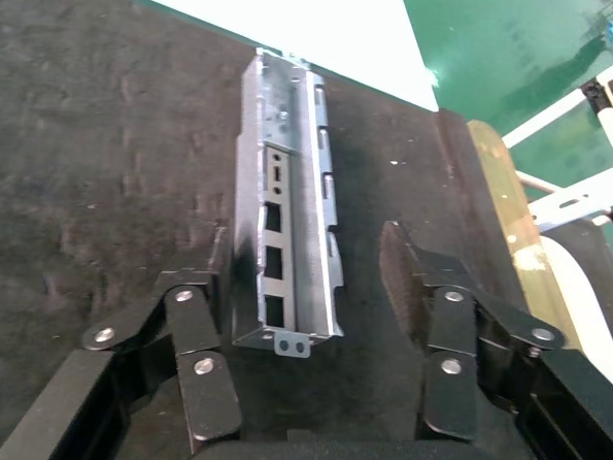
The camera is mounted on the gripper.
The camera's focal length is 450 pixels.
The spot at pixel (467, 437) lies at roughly 7.8 cm from the camera.
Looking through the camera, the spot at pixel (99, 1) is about 19.0 cm away.
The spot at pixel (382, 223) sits 22.8 cm from the camera.
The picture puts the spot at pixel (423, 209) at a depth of 25.1 cm.
